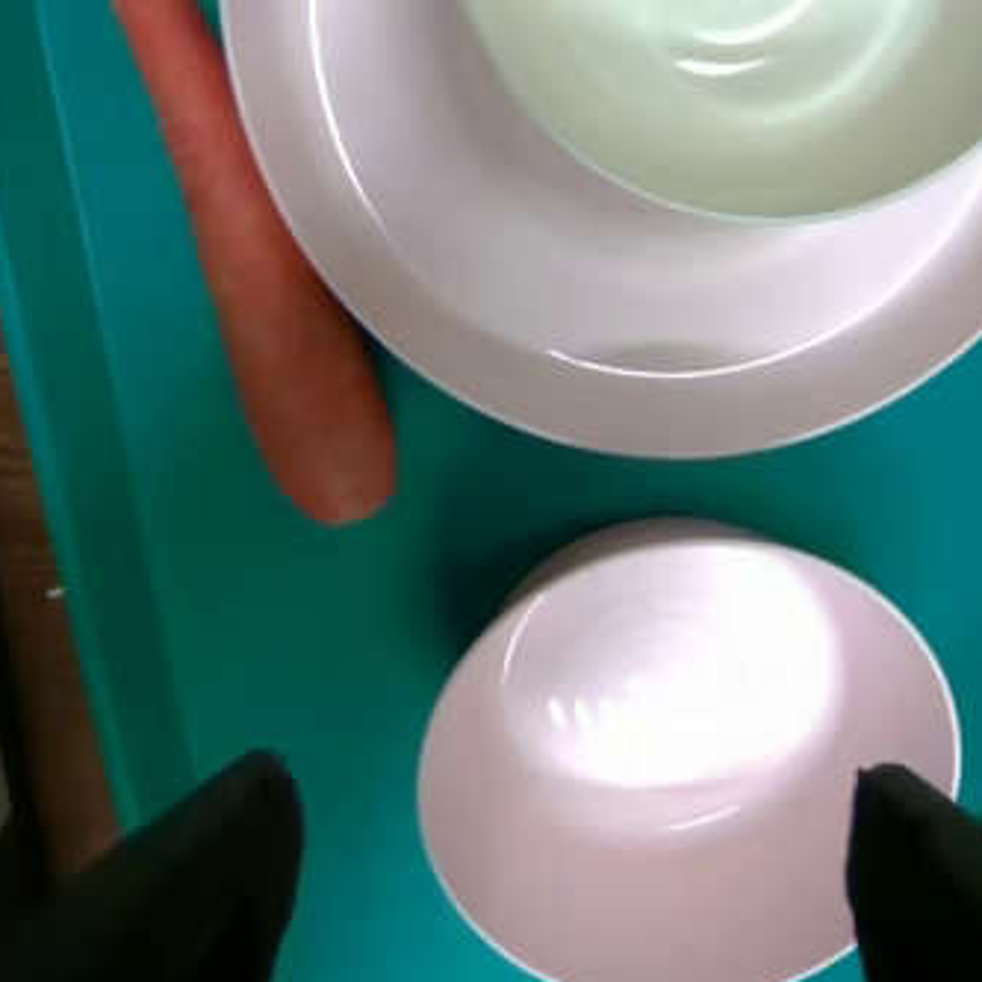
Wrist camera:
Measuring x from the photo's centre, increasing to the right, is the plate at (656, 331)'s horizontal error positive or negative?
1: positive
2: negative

1

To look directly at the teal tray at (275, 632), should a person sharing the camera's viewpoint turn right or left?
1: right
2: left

2

